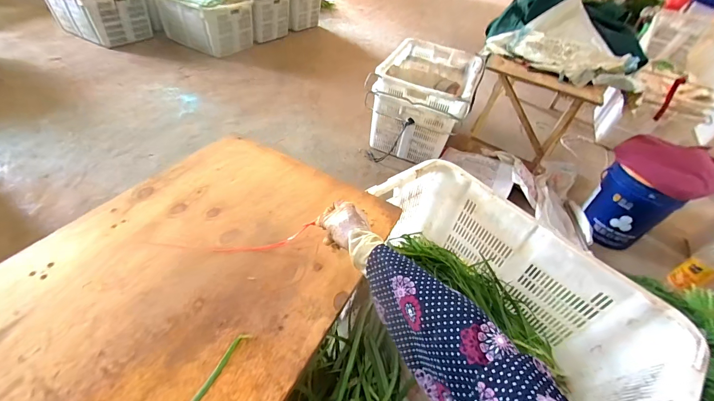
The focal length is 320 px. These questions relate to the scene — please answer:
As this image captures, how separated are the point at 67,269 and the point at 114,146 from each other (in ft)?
4.791

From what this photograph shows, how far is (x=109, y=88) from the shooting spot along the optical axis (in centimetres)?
205.0

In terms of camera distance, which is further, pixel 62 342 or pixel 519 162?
pixel 519 162

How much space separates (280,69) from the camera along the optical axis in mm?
2528

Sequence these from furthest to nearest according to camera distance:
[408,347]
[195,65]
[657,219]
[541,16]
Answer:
[195,65], [541,16], [657,219], [408,347]

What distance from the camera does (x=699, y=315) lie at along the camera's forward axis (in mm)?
1192

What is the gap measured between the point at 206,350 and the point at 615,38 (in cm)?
192.6

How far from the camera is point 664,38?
79.64 inches

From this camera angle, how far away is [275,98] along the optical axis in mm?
2183

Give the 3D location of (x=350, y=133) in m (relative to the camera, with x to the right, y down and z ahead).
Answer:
(-0.039, -0.431, 2.069)

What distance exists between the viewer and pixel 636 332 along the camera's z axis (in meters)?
0.677

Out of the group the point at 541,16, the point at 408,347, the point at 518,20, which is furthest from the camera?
the point at 518,20

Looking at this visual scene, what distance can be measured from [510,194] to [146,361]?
1.670 metres

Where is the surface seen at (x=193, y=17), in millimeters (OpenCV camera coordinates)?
(-1200, -1345, 2373)

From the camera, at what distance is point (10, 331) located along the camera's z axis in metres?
0.410

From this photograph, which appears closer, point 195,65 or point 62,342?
point 62,342

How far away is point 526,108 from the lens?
2.320m

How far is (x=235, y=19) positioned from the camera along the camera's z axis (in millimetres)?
2432

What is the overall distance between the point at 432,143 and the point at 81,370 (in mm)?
1566

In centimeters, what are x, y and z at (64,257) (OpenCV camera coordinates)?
(-44.9, 8.8, 49.7)

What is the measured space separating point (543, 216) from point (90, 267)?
1713mm

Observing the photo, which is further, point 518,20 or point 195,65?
point 195,65

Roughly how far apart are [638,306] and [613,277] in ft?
0.235
